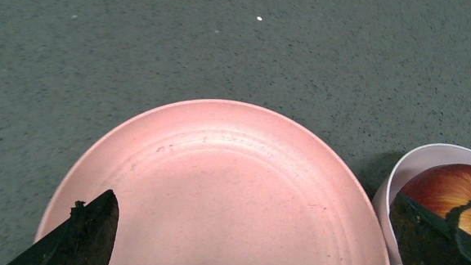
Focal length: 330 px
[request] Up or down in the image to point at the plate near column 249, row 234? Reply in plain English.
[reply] For pointing at the plate, the required shift in the wrist image is down.
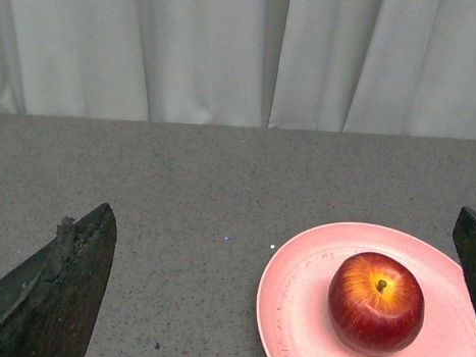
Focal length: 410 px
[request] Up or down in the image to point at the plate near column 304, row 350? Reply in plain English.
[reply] For pointing at the plate, the required shift in the wrist image is down.
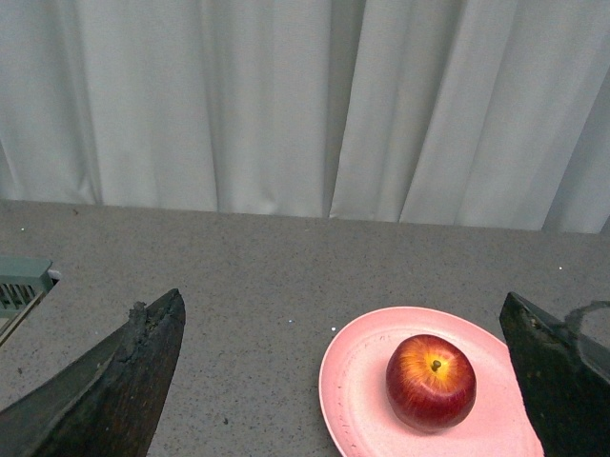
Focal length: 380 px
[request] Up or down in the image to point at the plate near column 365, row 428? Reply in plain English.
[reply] For pointing at the plate, the required shift in the wrist image is down.
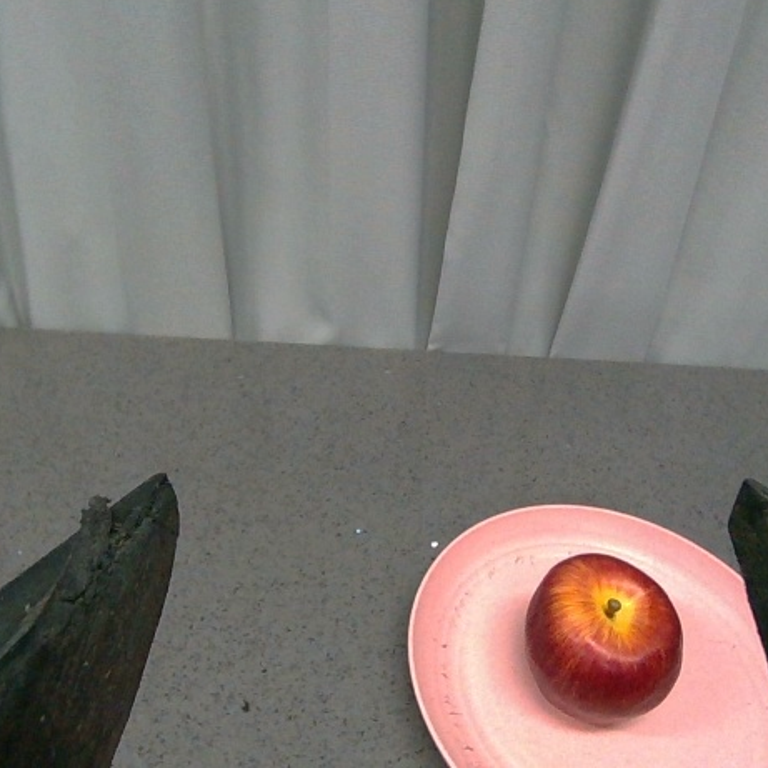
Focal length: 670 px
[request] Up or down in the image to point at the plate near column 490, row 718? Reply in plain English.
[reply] For pointing at the plate, the required shift in the wrist image is down.
